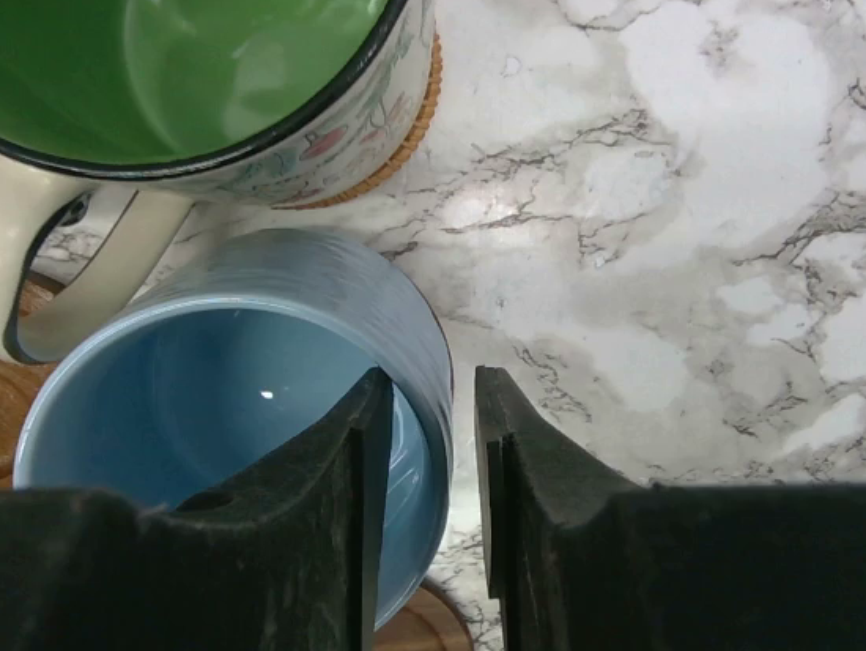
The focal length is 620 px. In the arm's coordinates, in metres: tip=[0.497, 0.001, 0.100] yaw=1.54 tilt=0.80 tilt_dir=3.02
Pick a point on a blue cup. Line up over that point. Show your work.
Blue cup: at (241, 349)
Where the gripper would land: (434, 376)
Error right in the image ~ -0.060 m
Error up in the image ~ -0.003 m
Image right, in the arm's axes = (cos(yaw), sin(yaw)) = (cos(1.54), sin(1.54)) = (0.031, 1.000)
Image up, in the arm's axes = (-sin(yaw), cos(yaw)) = (-1.000, 0.031)
Move = error right * image right + error up * image up = -0.060 * (0.031, 1.000) + (-0.003) * (-1.000, 0.031) = (0.001, -0.060) m
Goal = tip + move = (0.497, 0.001) + (0.001, -0.060) = (0.498, -0.059) m
Length of the move = sqrt(0.001**2 + (-0.060)**2) = 0.060 m
Already lined up (within 0.02 m)? 0.060 >= 0.02, so no
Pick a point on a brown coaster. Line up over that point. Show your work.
Brown coaster: at (425, 640)
Where the gripper would land: (434, 376)
Error right in the image ~ 0.001 m
Error up in the image ~ -0.121 m
Image right, in the arm's axes = (cos(yaw), sin(yaw)) = (cos(1.54), sin(1.54)) = (0.031, 1.000)
Image up, in the arm's axes = (-sin(yaw), cos(yaw)) = (-1.000, 0.031)
Move = error right * image right + error up * image up = 0.001 * (0.031, 1.000) + (-0.121) * (-1.000, 0.031) = (0.121, -0.003) m
Goal = tip + move = (0.497, 0.001) + (0.121, -0.003) = (0.618, -0.002) m
Length of the move = sqrt(0.121**2 + (-0.003)**2) = 0.121 m
Already lined up (within 0.02 m)? 0.121 >= 0.02, so no
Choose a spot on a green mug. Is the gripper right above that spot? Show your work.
Green mug: at (210, 60)
Where the gripper would land: (434, 376)
Error right in the image ~ -0.069 m
Error up in the image ~ 0.093 m
Image right, in the arm's axes = (cos(yaw), sin(yaw)) = (cos(1.54), sin(1.54)) = (0.031, 1.000)
Image up, in the arm's axes = (-sin(yaw), cos(yaw)) = (-1.000, 0.031)
Move = error right * image right + error up * image up = -0.069 * (0.031, 1.000) + 0.093 * (-1.000, 0.031) = (-0.095, -0.066) m
Goal = tip + move = (0.497, 0.001) + (-0.095, -0.066) = (0.402, -0.065) m
Length of the move = sqrt((-0.095)**2 + (-0.066)**2) = 0.116 m
Lined up (within 0.02 m)? 0.116 >= 0.02, so no
